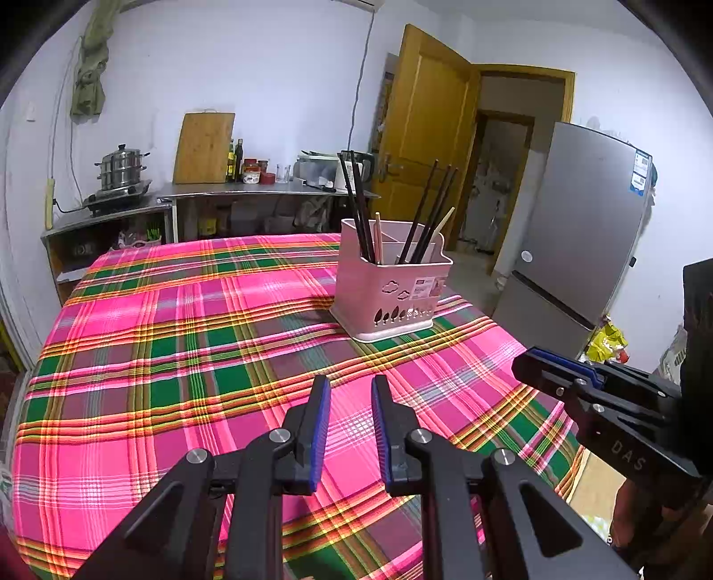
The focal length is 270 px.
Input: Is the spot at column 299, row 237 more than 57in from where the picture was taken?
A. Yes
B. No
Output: B. No
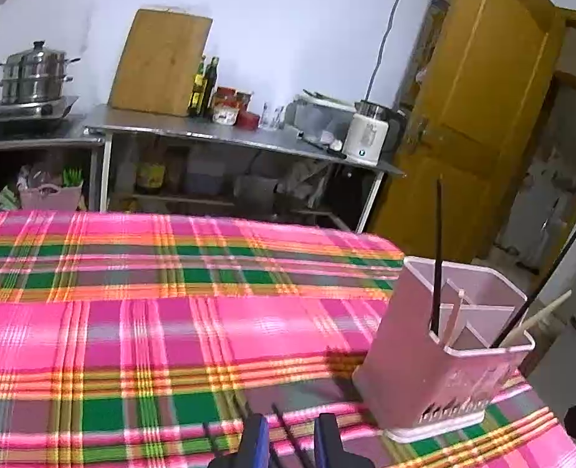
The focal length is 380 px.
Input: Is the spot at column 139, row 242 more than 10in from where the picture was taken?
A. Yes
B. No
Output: A. Yes
